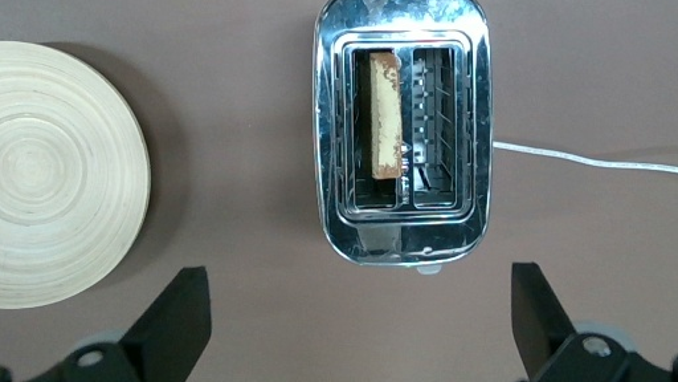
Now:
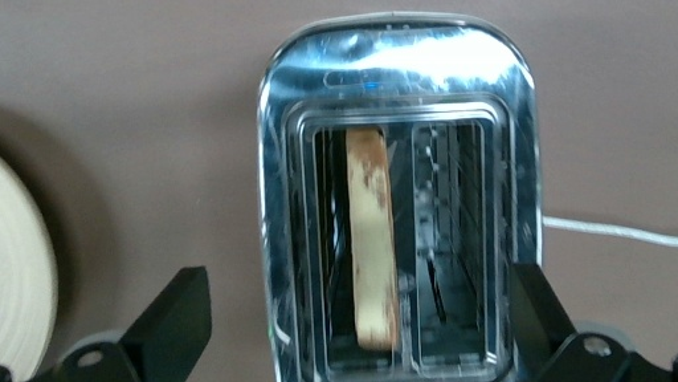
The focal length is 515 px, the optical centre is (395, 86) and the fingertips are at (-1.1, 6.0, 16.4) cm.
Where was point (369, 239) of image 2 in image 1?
[386, 106]
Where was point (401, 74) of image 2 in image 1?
[406, 16]
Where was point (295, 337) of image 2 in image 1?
[335, 181]
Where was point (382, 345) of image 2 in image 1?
[392, 172]
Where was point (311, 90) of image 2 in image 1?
[351, 24]
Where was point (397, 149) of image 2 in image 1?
[402, 64]
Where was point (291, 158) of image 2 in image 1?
[336, 68]
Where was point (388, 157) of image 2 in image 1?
[398, 64]
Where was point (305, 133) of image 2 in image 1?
[346, 52]
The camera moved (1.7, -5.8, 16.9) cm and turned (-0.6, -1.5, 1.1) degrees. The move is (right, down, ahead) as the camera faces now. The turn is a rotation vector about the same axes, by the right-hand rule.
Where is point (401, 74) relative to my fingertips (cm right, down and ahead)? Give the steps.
In image 1: (406, 16)
Lens distortion: small
With the camera's turn undone = (406, 16) rotated by (0.6, 1.5, -1.1) degrees = (418, 10)
Parallax in y = 10 − 74 = -64 px
Pixels from centre = 10 − 86 = -76 px
Depth = (focal length × move down − pixels from centre × move ahead) ÷ parallax = (515 × (-5.8) − (-76) × 16.9) ÷ (-64) = (-2987 − (-1284.4)) ÷ (-64) = -1702.6 ÷ (-64) = 26.6 cm
Right of the camera = (x − centre x) × depth ÷ focal length = (401 − 395) × 26.6 ÷ 515 = 0.3 cm
Down from the camera = (y − centre y) × depth ÷ focal length = (74 − 86) × 26.6 ÷ 515 = -0.6 cm
Offset = (right, down, depth) − fingertips = (0.3, -0.6, 26.6) − (-1.1, 6.0, 16.4) = (1.4, -6.6, 10.2) cm
Between the fingers? no
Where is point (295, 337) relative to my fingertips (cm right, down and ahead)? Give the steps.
In image 1: (335, 181)
Lens distortion: small
With the camera's turn undone = (335, 181) rotated by (0.6, 1.5, -1.1) degrees = (350, 176)
Parallax in y = 176 − 337 = -161 px
Pixels from centre = 176 − 86 = 90 px
Depth = (focal length × move down − pixels from centre × move ahead) ÷ parallax = (515 × (-5.8) − 90 × 16.9) ÷ (-161) = (-2987 − 1521) ÷ (-161) = -4508 ÷ (-161) = 28.0 cm
Right of the camera ≈ -5.5 cm
Down from the camera ≈ 13.8 cm
Offset = (right, down, depth) − fingertips = (-5.5, 13.8, 28.0) − (-1.1, 6.0, 16.4) = (-4.4, 7.8, 11.6) cm
Between the fingers? no
